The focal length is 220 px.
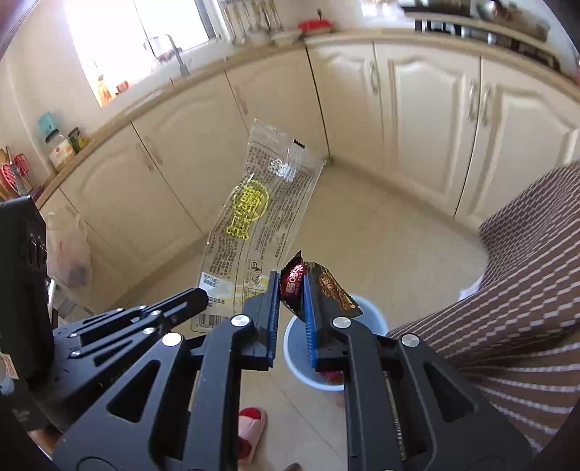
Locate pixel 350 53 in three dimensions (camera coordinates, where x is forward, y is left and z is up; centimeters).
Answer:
(69.2, -23.7, 68.8)

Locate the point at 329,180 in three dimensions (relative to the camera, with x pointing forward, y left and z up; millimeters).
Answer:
(1266, -216, 249)

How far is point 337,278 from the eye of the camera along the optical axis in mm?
836

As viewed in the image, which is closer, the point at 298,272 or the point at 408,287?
the point at 298,272

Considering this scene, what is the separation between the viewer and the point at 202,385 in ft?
0.153

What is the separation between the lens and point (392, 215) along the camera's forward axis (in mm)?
970

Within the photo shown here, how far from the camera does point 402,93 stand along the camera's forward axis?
64.3 cm

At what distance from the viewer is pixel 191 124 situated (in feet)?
2.574

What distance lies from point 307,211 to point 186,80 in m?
0.838

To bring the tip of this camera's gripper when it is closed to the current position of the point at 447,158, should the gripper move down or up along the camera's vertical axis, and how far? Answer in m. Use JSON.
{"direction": "up", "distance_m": 0.274}

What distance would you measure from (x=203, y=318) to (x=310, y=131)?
3.756ft

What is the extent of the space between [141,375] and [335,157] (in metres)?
1.353

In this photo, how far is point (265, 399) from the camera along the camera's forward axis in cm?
57.2

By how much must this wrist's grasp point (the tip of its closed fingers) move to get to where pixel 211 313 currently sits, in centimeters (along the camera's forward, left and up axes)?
(3.8, 6.7, -3.7)

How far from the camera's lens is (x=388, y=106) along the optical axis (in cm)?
74.0

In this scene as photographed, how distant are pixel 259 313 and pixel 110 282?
1.247 metres

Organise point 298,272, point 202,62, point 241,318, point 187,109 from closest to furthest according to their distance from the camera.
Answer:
point 241,318 → point 298,272 → point 187,109 → point 202,62

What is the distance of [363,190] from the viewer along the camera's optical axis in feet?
3.729

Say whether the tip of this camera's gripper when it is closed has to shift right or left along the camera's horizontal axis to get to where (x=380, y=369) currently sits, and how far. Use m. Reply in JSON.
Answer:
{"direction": "right", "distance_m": 0.025}

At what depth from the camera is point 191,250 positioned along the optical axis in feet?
3.572

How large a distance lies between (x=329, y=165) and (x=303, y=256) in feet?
2.198

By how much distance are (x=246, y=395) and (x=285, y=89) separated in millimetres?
1276

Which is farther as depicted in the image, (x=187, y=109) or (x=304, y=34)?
(x=304, y=34)

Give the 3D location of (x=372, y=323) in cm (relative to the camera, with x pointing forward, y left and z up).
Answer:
(51.3, -20.9, -25.7)

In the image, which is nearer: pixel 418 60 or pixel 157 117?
pixel 418 60

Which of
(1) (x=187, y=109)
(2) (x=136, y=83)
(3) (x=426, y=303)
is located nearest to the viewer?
(3) (x=426, y=303)

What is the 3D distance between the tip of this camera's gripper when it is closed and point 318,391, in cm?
65.8
